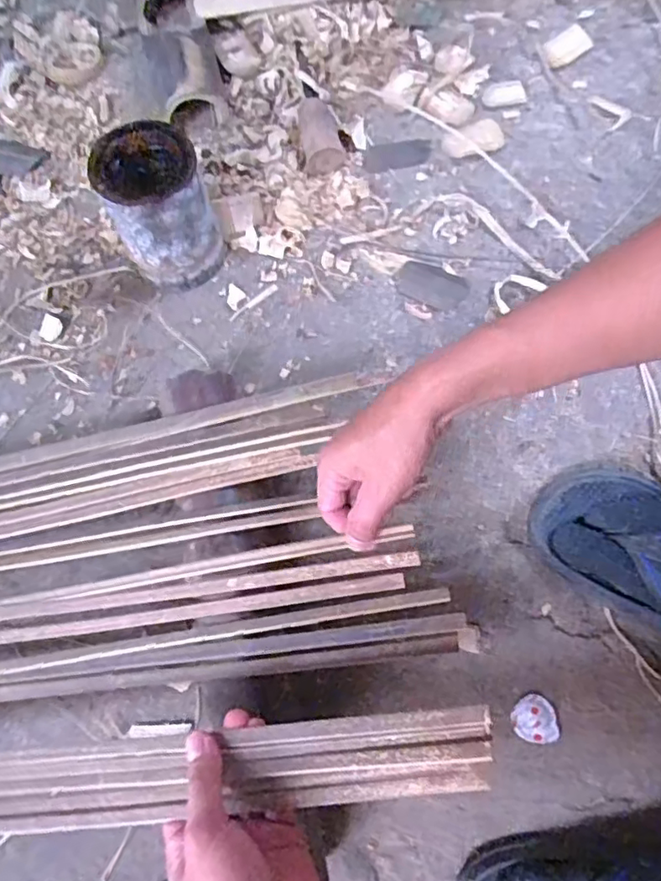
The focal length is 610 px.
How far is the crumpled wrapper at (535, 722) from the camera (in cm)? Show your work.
Edges: (535, 693), (535, 744)
Actual span ≈ 4.4 cm
Apparent span = 744 − 693 = 51 px
Depth = focal length × actual span ÷ apparent span = 610 × 4.4 ÷ 51 = 52.6 cm
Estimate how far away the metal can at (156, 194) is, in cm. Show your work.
Edges: (126, 123), (184, 287)
Actual span ≈ 17.4 cm
Apparent span = √((184 − 126)² + (287 − 123)²) = 174 px
Depth = focal length × actual span ÷ apparent span = 610 × 17.4 ÷ 174 = 61.0 cm
